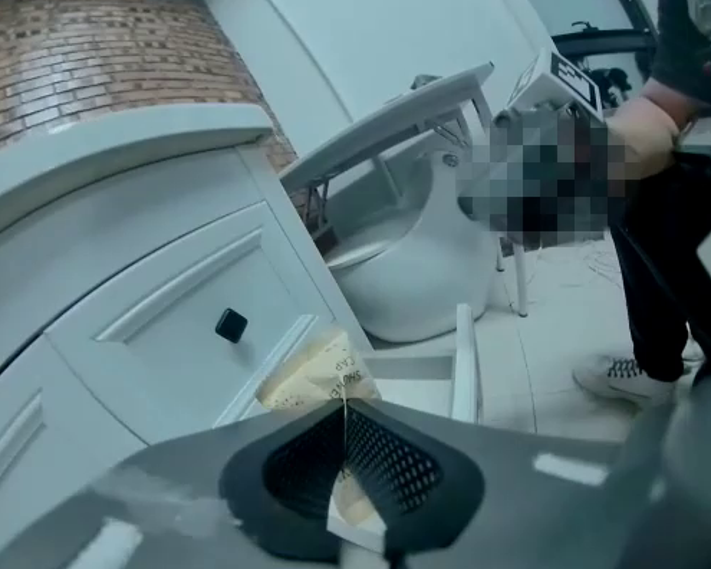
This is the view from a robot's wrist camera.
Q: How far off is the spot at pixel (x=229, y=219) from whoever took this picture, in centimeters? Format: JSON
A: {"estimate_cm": 21.6}
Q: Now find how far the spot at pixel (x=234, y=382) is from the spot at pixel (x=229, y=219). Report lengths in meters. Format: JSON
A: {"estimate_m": 0.179}
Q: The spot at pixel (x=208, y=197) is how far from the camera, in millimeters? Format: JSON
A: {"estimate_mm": 199}
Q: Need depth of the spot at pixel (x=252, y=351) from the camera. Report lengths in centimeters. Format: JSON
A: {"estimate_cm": 21.4}
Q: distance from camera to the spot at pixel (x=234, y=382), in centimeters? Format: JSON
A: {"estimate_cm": 18.9}
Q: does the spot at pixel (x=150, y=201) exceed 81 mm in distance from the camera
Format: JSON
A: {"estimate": true}
